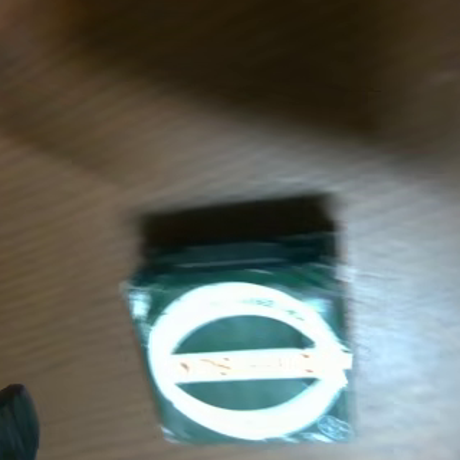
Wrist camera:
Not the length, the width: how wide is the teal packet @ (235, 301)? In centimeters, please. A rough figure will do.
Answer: 6
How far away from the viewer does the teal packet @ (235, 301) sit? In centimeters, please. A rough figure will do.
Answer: 13
